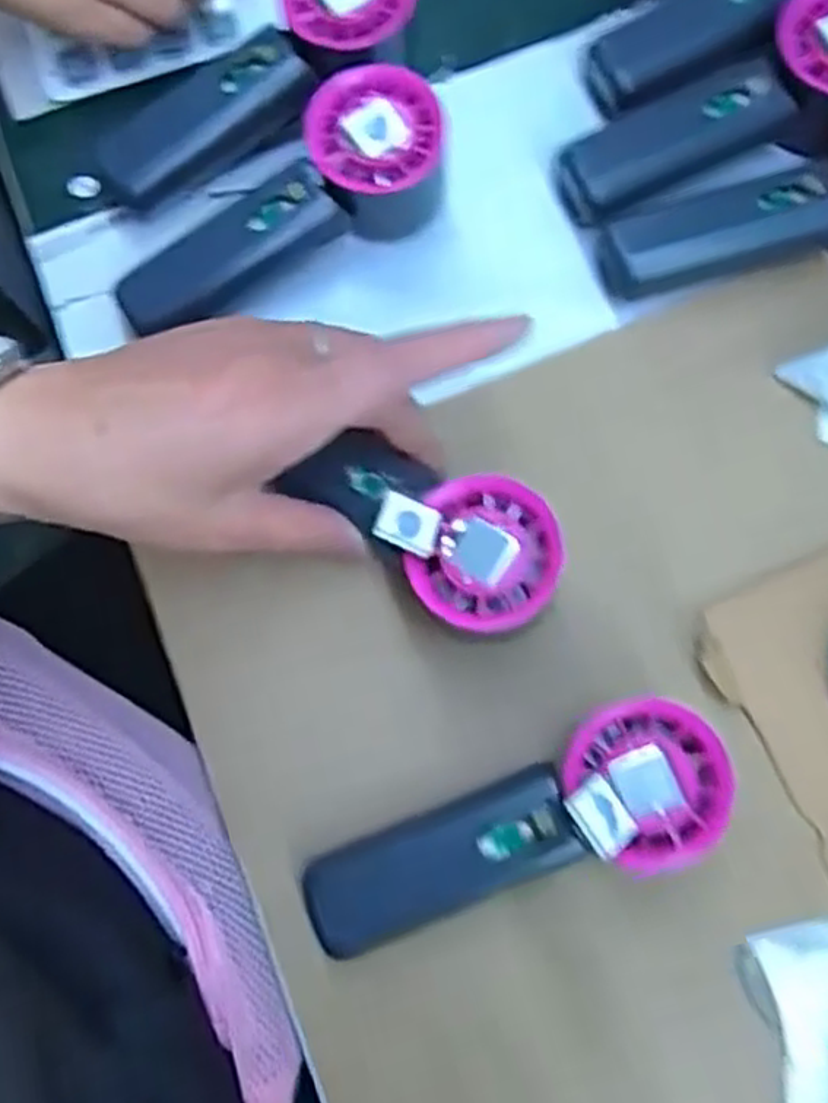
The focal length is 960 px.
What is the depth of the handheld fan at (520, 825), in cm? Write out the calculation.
Edge pixels: (300, 880), (732, 762)
Physical span ≈ 16.2 cm
Span in the image = √((732 − 300)² + (880 − 762)²) = 448 px
Depth = focal length × physical span ÷ span in the image = 960 × 16.2 ÷ 448 = 34.7 cm
